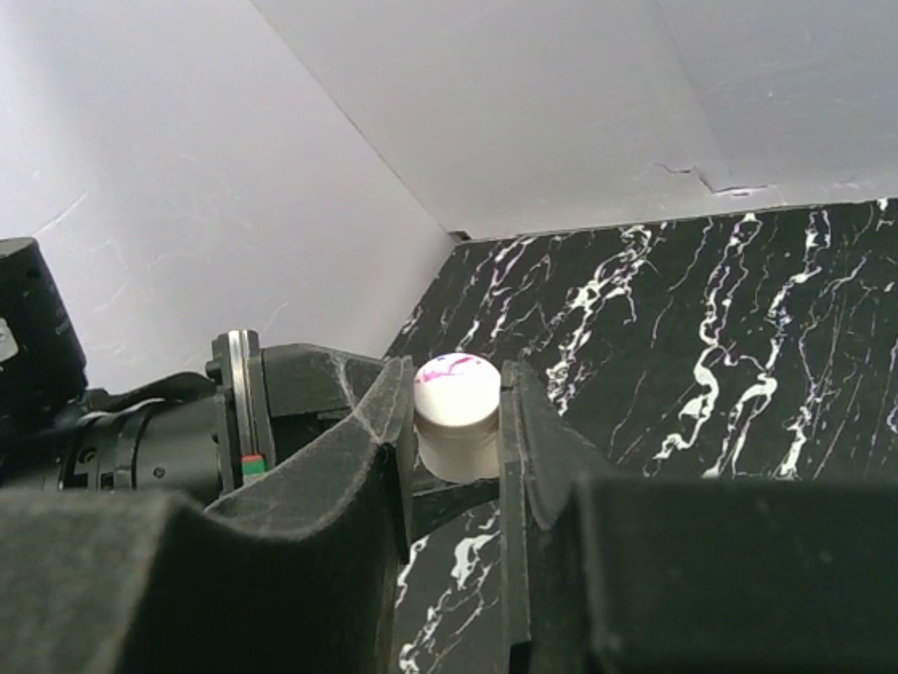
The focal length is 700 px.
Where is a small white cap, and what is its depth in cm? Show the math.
Position in the image: (456, 385)
Opposite edges: (457, 353), (457, 482)
Size in the image = 482 - 353 = 129 px
Real size ≈ 2.4 cm
Distance from the camera = focal length · real size / size in the image = 700 · 2.4 / 129 = 13.0 cm
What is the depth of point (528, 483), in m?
0.081
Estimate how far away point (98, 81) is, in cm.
62.1
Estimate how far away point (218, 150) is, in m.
0.698
